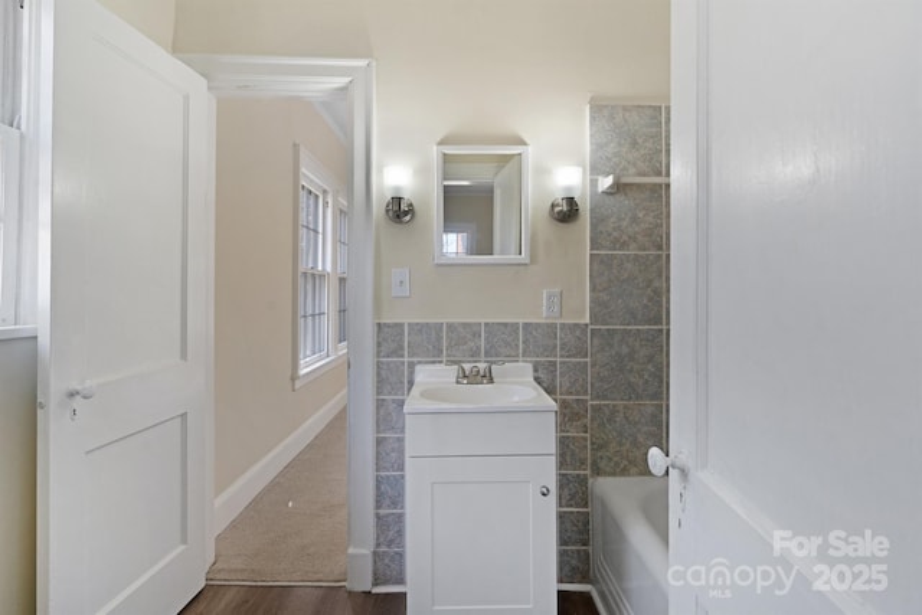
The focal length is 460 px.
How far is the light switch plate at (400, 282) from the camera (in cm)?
198.7
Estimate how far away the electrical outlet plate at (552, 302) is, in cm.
199.8
